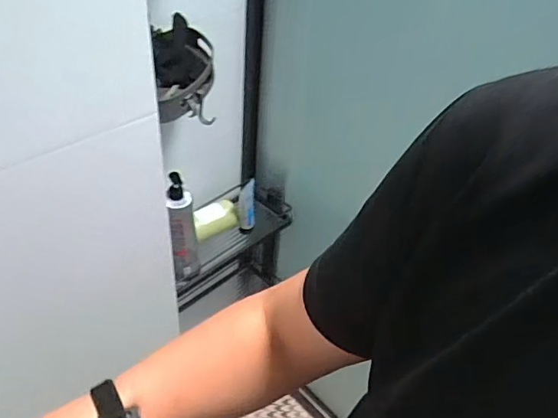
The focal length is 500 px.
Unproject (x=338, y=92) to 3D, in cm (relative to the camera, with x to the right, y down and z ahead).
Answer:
(9.2, -18.1, 78.6)

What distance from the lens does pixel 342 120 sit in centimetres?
83.8

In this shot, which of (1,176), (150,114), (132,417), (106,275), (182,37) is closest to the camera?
(132,417)

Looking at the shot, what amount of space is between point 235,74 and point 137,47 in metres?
0.71

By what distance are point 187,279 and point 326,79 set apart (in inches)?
22.07

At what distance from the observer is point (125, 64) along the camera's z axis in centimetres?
65.6

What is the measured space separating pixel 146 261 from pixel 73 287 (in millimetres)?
130

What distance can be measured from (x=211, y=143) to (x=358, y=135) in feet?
2.70

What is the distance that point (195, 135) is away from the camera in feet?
5.02

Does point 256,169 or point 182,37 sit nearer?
point 182,37

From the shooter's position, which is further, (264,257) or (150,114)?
(264,257)

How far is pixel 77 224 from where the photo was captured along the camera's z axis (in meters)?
0.76

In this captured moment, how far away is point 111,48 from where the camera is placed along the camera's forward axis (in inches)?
25.05

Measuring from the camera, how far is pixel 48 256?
0.77m

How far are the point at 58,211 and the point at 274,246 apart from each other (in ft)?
2.33

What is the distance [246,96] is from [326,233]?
57.5 centimetres

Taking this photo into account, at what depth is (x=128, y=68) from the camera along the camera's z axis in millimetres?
662

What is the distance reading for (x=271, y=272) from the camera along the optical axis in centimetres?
143.2

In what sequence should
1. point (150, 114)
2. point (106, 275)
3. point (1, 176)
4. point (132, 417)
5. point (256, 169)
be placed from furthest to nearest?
point (256, 169)
point (106, 275)
point (150, 114)
point (1, 176)
point (132, 417)

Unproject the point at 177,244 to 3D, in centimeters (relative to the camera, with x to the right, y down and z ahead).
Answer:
(-21.1, 7.4, 103.0)

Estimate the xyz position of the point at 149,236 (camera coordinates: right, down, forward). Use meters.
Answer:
(-0.225, 0.049, 0.861)

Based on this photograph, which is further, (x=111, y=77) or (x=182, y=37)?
(x=182, y=37)

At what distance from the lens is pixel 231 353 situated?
430mm
